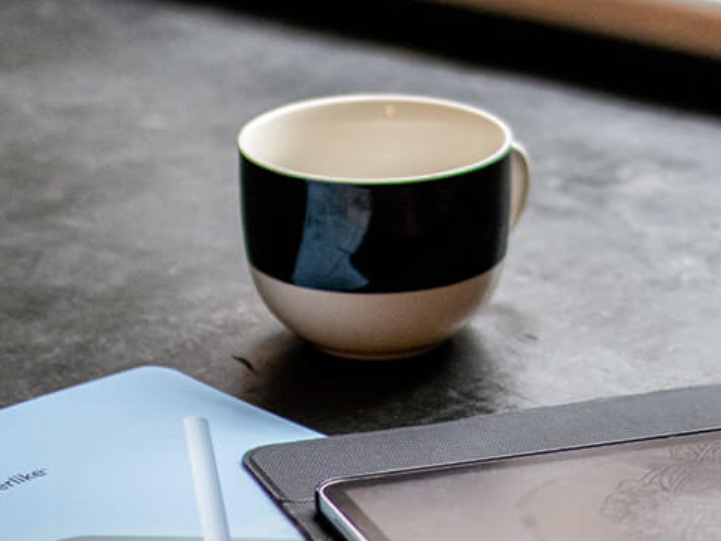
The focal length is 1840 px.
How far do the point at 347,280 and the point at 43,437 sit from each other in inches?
5.4

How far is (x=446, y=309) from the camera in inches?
30.5

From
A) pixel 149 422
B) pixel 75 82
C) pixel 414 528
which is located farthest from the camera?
pixel 75 82

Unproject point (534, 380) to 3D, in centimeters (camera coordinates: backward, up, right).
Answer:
(-77, -5, 7)

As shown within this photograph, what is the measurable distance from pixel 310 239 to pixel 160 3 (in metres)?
0.62

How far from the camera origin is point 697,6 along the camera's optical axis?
116cm

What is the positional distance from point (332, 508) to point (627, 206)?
0.39 m

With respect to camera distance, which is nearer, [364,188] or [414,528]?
[414,528]

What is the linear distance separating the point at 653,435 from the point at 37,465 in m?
0.23

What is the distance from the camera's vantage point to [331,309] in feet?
2.52

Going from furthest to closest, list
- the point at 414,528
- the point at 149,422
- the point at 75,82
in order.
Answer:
the point at 75,82
the point at 149,422
the point at 414,528

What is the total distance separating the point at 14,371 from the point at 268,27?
21.6 inches

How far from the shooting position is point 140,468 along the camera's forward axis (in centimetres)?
69

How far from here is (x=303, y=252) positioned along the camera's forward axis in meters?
0.76

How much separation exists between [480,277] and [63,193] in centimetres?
31

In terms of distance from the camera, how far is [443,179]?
29.6 inches

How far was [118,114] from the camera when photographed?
3.67 ft

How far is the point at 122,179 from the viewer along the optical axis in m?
1.02

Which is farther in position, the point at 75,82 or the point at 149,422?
the point at 75,82

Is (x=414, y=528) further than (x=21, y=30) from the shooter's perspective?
No

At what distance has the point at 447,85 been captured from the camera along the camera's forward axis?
3.84 feet

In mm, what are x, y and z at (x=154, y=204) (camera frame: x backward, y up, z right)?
(-983, 34, -107)

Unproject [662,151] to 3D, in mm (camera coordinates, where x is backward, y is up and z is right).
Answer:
(-1059, 70, 175)
